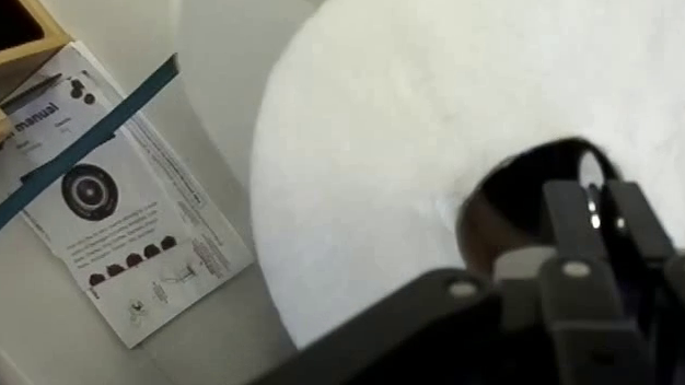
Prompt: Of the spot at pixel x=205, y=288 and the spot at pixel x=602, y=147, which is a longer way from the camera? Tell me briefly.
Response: The spot at pixel x=205, y=288 is deeper.

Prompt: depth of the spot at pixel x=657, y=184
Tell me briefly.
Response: 0.17 m.

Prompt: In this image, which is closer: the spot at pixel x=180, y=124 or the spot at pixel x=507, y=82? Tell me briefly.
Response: the spot at pixel x=507, y=82

